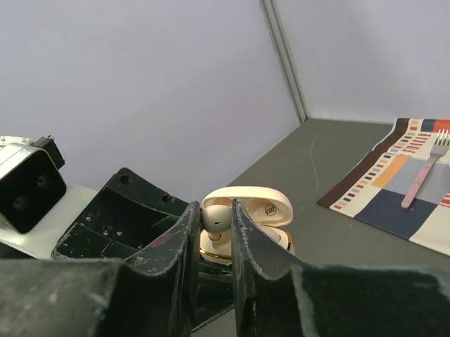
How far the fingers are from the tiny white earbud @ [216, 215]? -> 0.3 inches
